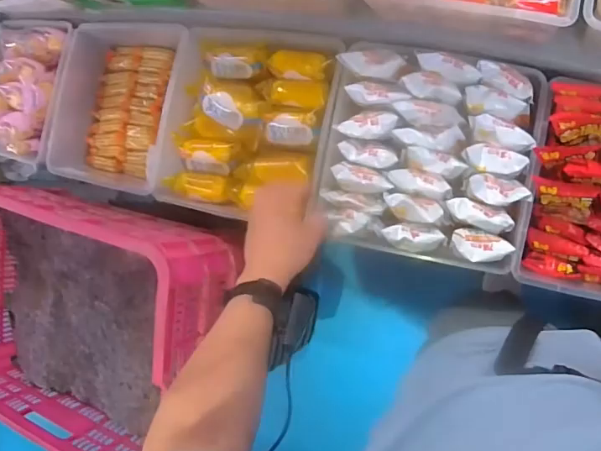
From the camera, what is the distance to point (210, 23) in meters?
0.805

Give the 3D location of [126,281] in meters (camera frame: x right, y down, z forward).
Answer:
(-0.318, 0.099, 0.897)

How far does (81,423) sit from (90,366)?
4.47 inches

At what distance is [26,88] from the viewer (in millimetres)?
957

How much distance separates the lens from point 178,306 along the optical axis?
707 mm

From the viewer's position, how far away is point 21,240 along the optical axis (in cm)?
98.2

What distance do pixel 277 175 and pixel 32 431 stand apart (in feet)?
2.148

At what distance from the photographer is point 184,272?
2.340 ft

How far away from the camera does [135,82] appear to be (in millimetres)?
990

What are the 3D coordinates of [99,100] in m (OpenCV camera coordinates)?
(-0.441, -0.258, 1.030)

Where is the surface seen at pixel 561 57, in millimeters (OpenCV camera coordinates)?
(375, -253, 664)

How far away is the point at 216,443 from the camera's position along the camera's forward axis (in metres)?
0.461

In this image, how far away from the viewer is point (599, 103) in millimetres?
587

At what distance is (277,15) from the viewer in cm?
74.1
